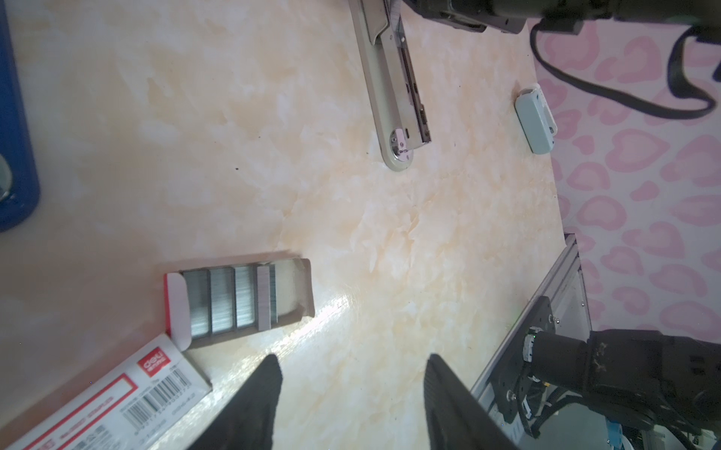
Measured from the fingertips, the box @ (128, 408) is 4.3 inches away.
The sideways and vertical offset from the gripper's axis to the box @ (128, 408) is 4.0 inches left and 1.4 inches down.
